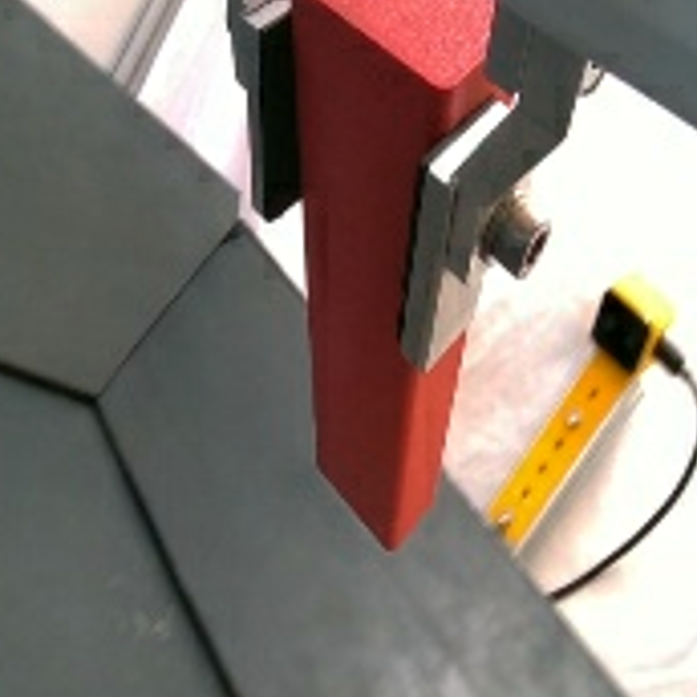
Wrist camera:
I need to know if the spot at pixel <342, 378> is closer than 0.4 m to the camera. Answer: Yep.
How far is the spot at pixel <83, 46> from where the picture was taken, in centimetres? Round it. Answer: 91 cm.
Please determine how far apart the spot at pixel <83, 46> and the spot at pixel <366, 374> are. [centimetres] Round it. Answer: 90 cm.
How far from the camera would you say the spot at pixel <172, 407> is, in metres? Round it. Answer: 0.50 m.
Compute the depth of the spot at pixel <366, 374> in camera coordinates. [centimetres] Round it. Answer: 18 cm.
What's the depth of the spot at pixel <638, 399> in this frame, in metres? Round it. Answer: 0.54 m.
